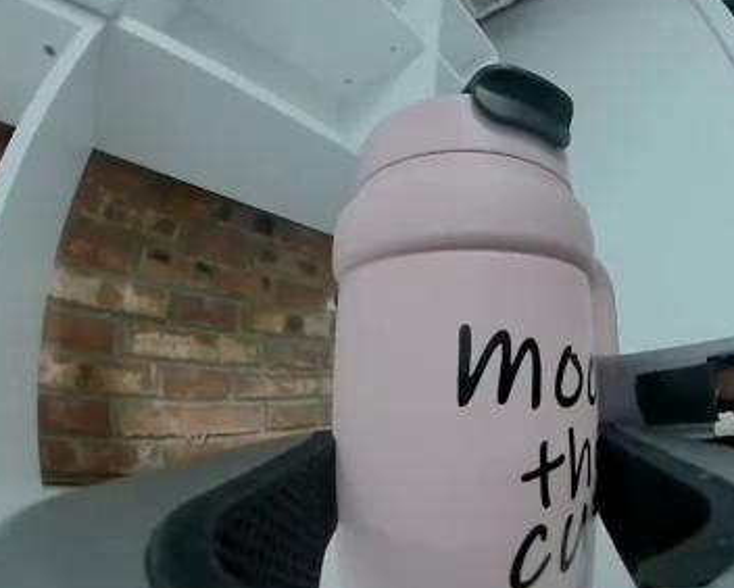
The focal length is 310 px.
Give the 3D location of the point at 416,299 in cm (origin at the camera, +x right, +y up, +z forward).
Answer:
(1.1, -0.1, 7.0)

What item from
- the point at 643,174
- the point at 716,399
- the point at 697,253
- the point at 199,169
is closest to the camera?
the point at 716,399

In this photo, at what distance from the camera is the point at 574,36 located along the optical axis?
2.720 feet

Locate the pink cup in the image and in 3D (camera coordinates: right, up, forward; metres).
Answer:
[459, 338], at (0.019, -0.010, 0.064)

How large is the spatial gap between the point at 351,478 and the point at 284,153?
37.1 centimetres

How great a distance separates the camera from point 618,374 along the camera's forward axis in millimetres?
88

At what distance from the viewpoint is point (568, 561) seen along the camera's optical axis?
2.14 inches

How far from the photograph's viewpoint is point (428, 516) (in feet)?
0.199

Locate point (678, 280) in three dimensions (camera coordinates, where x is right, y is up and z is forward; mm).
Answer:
(748, 26, 526)

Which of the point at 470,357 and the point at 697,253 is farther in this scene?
the point at 697,253

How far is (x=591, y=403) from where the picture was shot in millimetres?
65

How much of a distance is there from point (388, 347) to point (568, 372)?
0.043m

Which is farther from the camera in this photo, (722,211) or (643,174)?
(643,174)

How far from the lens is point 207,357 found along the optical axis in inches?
20.29

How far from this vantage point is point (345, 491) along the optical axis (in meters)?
0.079

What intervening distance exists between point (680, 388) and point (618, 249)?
83.3 cm

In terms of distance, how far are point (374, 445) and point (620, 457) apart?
0.061 metres

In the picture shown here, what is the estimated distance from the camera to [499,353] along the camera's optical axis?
6.2 cm
